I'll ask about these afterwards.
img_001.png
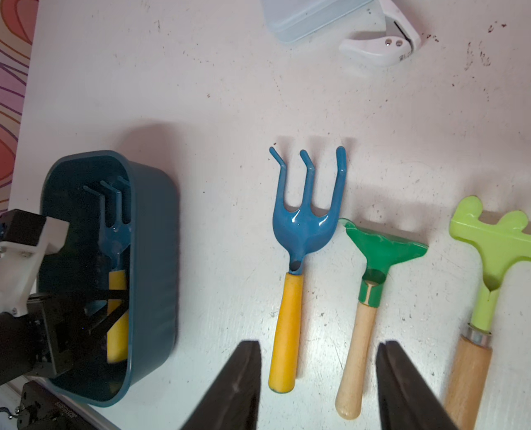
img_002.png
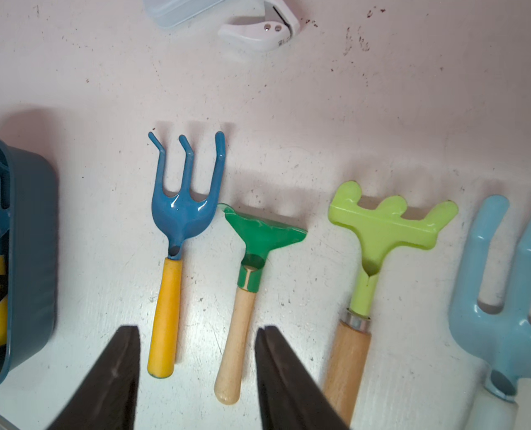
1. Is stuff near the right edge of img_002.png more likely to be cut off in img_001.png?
Yes.
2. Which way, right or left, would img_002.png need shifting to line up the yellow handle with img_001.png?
Right.
